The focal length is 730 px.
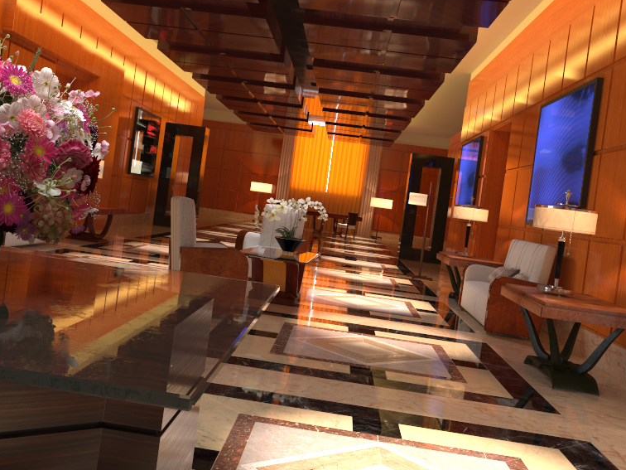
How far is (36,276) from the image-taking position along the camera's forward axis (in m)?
2.12

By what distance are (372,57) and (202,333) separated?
31.6ft

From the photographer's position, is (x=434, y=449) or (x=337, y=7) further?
(x=337, y=7)

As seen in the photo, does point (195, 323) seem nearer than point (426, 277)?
Yes

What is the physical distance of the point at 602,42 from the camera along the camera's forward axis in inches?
282

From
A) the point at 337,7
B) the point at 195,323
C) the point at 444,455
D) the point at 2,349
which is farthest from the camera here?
the point at 337,7

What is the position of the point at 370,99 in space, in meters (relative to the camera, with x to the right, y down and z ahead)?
(1.18, -2.80, 15.07)

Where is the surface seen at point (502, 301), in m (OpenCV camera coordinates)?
(1.83, 0.64, 7.24)

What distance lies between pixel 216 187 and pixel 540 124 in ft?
69.4

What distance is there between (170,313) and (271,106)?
16.7 metres

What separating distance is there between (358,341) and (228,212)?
2353cm

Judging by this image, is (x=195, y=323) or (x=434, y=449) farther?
(x=434, y=449)

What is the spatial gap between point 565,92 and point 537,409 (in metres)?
4.70

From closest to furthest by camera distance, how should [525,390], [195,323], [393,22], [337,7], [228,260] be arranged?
[195,323] → [525,390] → [228,260] → [337,7] → [393,22]

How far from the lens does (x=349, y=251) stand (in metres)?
17.5

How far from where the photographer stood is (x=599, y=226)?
6640mm

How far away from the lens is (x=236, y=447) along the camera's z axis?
313 cm

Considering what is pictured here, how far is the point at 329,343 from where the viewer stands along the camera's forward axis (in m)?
5.72

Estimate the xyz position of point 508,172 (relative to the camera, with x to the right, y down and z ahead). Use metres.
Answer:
(2.78, -0.89, 10.56)

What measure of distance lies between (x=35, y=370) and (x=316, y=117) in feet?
86.5

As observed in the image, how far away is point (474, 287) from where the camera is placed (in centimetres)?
826

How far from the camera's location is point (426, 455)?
339 centimetres

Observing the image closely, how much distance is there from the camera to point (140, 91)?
1555 centimetres
